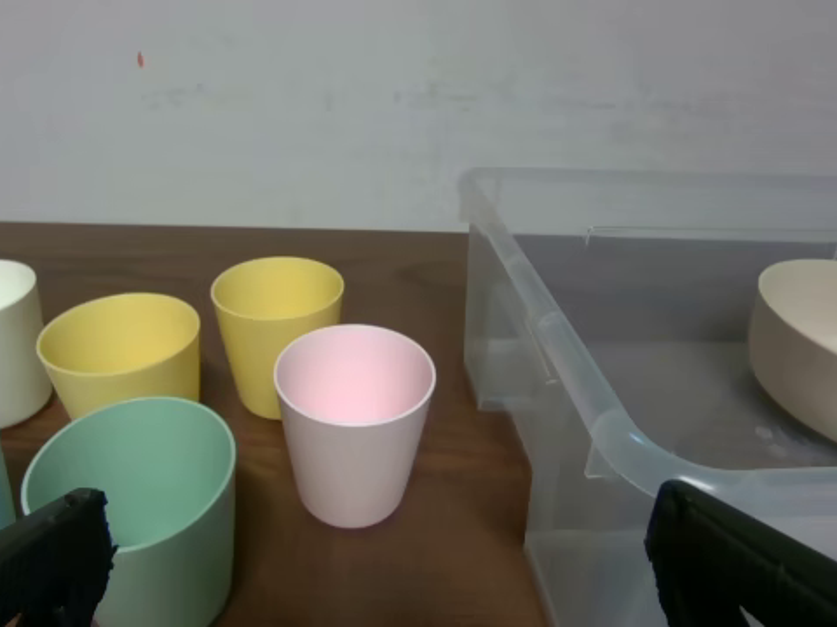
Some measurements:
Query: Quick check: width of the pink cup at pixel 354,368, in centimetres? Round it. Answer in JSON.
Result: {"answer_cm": 6}
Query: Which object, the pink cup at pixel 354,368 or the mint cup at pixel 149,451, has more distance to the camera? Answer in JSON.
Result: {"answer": "pink cup"}
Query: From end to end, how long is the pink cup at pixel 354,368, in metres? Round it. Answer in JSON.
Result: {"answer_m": 0.10}
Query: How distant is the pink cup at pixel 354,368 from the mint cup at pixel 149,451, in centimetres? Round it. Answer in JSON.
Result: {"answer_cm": 11}
